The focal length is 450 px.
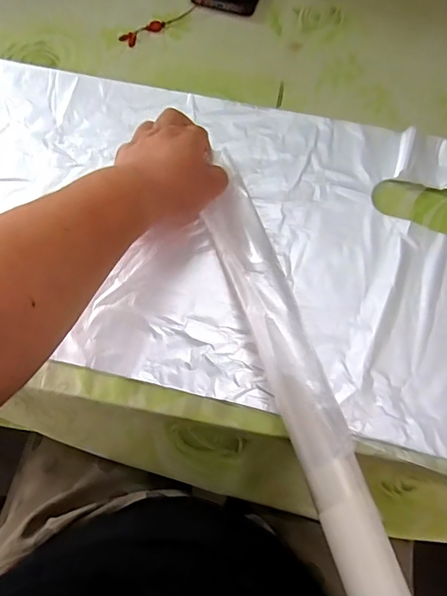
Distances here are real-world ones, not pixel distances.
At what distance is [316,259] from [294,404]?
147 mm

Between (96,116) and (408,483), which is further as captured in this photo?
(96,116)

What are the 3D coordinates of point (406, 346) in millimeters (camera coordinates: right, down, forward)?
(152, 42, 391)

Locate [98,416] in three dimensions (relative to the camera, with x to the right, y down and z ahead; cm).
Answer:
(-11.5, 10.9, 40.1)

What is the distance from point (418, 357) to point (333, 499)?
0.146 metres

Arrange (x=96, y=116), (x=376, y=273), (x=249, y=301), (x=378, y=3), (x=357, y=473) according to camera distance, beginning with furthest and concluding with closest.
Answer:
(x=378, y=3), (x=96, y=116), (x=376, y=273), (x=249, y=301), (x=357, y=473)

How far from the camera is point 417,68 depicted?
507mm

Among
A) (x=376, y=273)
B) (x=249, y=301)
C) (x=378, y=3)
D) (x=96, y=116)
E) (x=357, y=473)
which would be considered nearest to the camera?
(x=357, y=473)

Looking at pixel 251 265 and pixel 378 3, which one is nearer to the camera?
pixel 251 265

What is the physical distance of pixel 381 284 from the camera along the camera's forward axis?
1.355ft

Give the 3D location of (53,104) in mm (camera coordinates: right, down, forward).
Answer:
(-181, -204, 481)

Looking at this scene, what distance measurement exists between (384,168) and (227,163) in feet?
0.496

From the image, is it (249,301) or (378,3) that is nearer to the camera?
(249,301)

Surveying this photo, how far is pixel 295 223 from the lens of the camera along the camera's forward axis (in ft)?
1.437

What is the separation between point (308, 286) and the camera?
1.356 ft

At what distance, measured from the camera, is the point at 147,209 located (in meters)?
0.328

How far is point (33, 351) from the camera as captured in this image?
262mm

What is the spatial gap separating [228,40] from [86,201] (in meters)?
0.334

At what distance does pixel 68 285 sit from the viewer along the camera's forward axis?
274 millimetres

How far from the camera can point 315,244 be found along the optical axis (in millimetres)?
431

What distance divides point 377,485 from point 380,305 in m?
0.173

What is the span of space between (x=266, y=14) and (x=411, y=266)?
0.340 metres

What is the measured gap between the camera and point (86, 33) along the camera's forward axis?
1.730 feet
